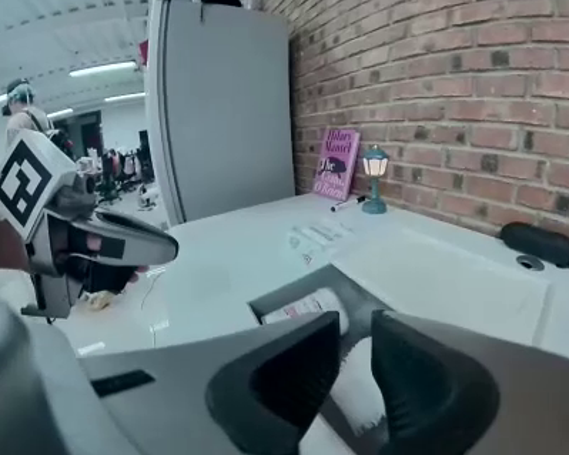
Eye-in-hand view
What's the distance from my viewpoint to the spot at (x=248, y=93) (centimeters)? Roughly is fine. 79
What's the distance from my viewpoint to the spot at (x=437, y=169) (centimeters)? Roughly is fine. 43
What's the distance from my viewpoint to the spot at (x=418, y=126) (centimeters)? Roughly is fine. 44
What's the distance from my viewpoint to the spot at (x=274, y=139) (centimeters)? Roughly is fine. 90
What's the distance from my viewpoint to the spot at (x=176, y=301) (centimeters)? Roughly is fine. 35
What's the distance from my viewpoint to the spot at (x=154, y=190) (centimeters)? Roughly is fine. 255
